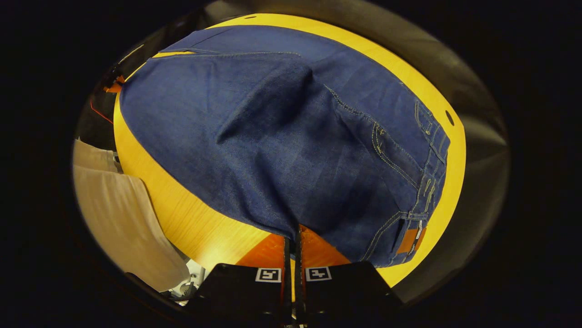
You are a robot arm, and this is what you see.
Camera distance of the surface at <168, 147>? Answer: Close to 12.1 cm.
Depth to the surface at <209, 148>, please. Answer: Close to 12.6 cm.
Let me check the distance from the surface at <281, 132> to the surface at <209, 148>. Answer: It's about 7.3 cm.
